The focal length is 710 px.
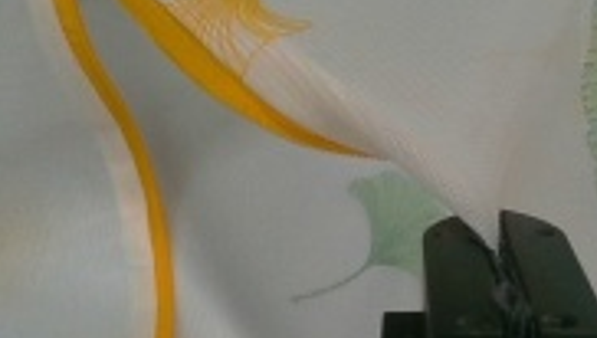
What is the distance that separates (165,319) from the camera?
0.836ft

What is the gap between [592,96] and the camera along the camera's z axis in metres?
0.25

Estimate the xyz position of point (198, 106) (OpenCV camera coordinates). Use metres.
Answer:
(-0.037, -0.023, 0.287)

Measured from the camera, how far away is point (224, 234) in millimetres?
264

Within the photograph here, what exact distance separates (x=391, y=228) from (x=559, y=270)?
16.2 cm

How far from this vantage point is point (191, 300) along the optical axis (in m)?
0.26

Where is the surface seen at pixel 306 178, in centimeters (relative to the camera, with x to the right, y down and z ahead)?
(0.4, 0.4, 26.6)

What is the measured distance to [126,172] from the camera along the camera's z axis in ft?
0.92

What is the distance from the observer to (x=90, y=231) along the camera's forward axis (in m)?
0.28

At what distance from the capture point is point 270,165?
0.27 m

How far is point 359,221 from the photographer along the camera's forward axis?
0.26 m

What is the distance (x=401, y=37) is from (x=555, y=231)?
0.14 meters

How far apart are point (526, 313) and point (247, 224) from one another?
0.614 feet

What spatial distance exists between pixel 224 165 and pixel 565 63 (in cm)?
13.2

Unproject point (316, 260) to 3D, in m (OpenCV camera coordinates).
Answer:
(0.007, 0.032, 0.252)

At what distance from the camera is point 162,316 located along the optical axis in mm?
256

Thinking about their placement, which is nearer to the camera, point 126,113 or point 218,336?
point 218,336

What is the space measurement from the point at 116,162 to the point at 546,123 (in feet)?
0.52

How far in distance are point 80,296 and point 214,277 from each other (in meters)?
0.05
